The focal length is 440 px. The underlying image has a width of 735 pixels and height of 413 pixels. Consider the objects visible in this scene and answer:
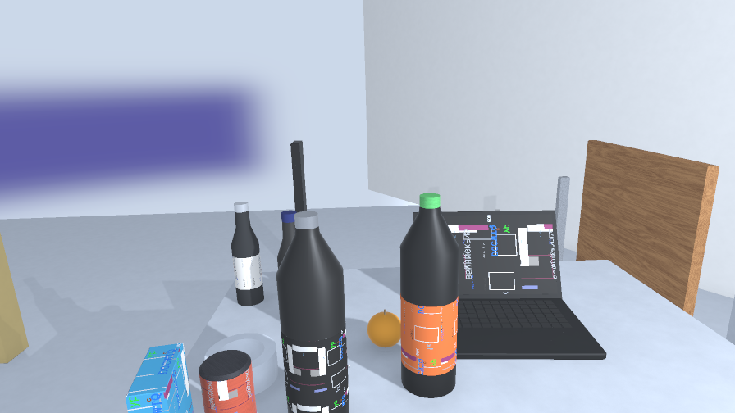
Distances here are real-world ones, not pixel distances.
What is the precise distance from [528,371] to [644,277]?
4.178 feet

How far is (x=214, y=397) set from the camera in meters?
0.558

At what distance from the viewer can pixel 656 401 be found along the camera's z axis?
664mm

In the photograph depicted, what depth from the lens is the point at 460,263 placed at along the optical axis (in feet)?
3.240

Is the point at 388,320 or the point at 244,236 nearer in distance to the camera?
the point at 388,320

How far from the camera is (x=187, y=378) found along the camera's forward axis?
55.2 centimetres

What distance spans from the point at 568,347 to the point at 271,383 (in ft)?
1.699

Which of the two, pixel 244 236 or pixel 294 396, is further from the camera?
pixel 244 236

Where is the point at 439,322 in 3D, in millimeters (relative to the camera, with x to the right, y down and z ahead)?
(105, 170, 652)

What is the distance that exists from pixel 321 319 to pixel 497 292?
0.538 m

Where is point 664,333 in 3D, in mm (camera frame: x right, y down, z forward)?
(562, 241, 839)

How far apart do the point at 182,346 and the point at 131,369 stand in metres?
2.146

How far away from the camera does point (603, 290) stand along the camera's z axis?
102.1cm

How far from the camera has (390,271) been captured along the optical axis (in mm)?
1160

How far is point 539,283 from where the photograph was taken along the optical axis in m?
0.971

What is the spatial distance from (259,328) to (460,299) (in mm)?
431

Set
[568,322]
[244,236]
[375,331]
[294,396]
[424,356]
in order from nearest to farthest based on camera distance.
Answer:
1. [294,396]
2. [424,356]
3. [375,331]
4. [568,322]
5. [244,236]

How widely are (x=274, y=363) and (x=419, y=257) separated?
1.020 ft

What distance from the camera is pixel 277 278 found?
56.7cm

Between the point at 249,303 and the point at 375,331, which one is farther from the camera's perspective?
the point at 249,303

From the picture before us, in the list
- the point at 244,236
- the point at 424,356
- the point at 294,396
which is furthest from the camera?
the point at 244,236

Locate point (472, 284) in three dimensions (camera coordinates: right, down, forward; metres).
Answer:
(0.231, 0.173, 0.979)

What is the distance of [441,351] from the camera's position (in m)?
0.665
